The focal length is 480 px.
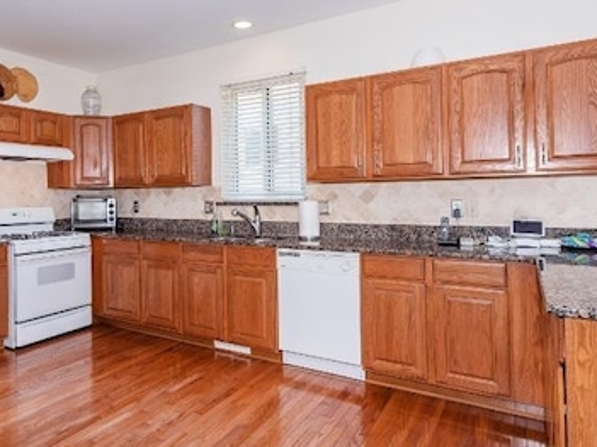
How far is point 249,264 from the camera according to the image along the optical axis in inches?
145

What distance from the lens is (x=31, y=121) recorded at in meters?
4.08

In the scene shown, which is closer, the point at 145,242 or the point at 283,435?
the point at 283,435

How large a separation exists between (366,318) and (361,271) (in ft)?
1.02

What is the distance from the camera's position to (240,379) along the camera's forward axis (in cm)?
327

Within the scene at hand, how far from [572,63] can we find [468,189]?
940 millimetres

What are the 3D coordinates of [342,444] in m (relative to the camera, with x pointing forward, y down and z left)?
(2.47, 1.10, -0.20)

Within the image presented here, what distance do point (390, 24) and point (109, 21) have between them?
2165mm

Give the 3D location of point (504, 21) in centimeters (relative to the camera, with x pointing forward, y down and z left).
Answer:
(347, -133, -131)

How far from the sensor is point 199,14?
3657 millimetres

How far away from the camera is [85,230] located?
4.62 metres

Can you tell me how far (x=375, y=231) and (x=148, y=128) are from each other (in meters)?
2.31

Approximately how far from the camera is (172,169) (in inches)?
171

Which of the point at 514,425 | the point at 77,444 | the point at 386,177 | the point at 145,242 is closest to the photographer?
the point at 77,444

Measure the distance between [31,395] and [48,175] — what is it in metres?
2.55

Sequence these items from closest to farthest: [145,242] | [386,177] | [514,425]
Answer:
1. [514,425]
2. [386,177]
3. [145,242]

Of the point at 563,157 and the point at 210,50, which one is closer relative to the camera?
the point at 563,157

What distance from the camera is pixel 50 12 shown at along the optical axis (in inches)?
133

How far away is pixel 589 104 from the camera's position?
2977 mm

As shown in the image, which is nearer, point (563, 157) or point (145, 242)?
point (563, 157)

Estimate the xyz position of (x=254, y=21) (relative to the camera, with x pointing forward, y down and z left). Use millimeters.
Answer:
(3907, -1642, 380)

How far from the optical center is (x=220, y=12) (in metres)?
3.67

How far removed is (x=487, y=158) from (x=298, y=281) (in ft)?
4.67
